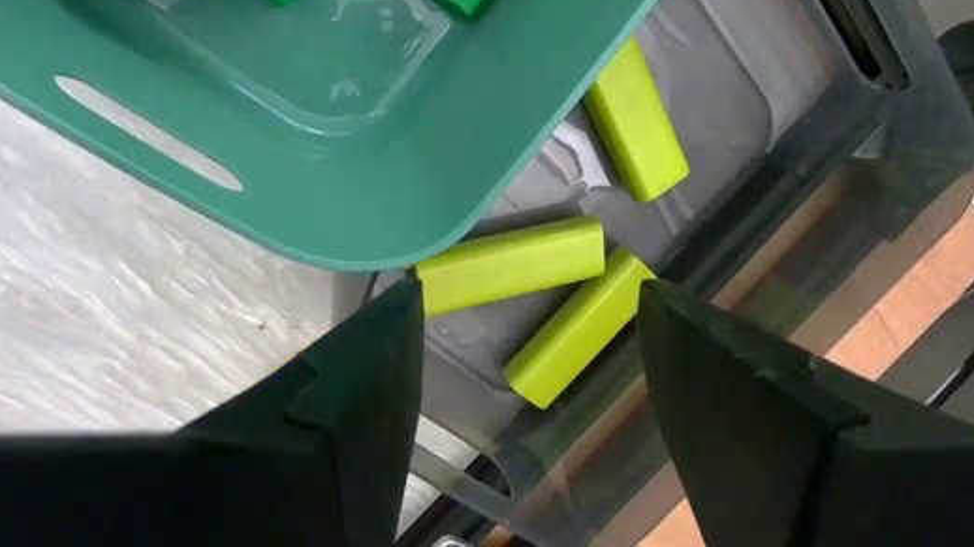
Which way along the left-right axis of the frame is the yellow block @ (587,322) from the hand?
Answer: Right.
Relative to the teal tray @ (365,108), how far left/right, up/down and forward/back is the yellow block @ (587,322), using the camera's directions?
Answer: Right by 87 millimetres, down by 84 millimetres and forward by 42 millimetres.
